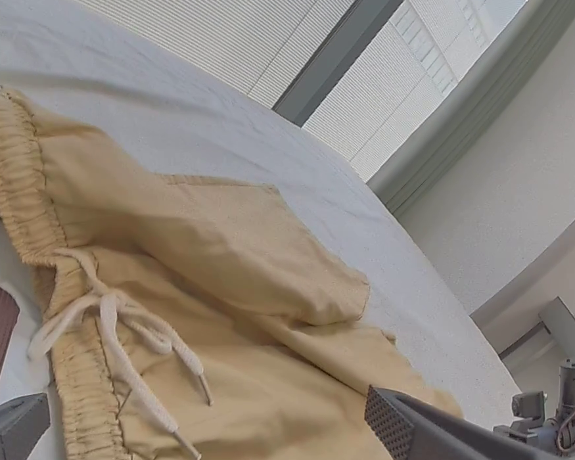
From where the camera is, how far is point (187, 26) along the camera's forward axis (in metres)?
1.11

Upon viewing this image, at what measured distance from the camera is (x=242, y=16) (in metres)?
1.19

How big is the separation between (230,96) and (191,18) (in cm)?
40.4

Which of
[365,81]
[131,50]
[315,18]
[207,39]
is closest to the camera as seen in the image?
[131,50]

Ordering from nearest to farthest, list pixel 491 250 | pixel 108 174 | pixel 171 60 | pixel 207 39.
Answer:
pixel 108 174 < pixel 171 60 < pixel 207 39 < pixel 491 250

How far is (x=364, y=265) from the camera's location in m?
0.65

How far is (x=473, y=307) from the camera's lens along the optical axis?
1944 millimetres

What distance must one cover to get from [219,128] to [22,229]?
0.55m

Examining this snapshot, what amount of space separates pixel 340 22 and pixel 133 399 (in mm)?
1636

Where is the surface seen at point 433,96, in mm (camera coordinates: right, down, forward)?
(841, -726, 1835)

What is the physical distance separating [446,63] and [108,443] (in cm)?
209.9

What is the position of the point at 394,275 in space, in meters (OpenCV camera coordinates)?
(0.235, 0.098, 0.749)

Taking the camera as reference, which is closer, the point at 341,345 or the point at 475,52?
the point at 341,345

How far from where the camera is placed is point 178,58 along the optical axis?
39.17 inches

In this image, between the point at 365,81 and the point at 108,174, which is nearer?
the point at 108,174

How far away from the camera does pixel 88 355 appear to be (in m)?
0.15

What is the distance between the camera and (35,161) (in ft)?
0.46

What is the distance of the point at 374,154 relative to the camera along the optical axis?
1931mm

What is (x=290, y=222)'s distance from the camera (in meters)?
0.52

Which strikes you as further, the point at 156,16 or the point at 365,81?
the point at 365,81

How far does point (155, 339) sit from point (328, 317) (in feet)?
0.65

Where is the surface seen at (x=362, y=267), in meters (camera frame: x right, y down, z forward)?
(0.136, 0.067, 0.624)

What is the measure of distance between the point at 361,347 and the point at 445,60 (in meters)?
1.85
